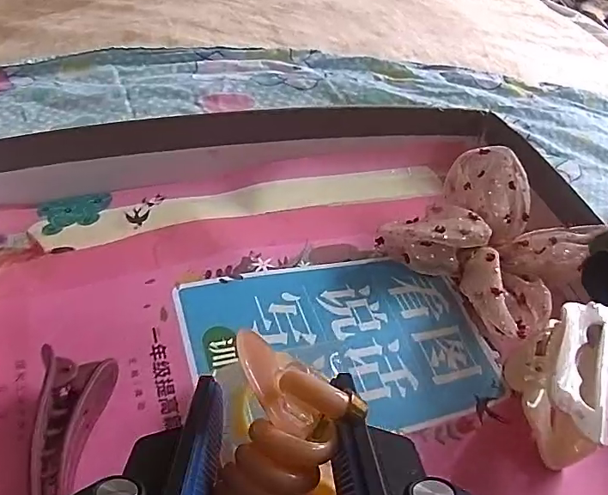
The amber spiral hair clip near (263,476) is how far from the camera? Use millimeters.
99

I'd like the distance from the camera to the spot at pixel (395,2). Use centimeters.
59.3

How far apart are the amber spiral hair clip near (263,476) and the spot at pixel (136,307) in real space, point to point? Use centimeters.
12.0

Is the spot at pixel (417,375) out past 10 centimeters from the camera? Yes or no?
Yes

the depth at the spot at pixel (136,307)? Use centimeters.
20.1

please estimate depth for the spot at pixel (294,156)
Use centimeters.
27.7

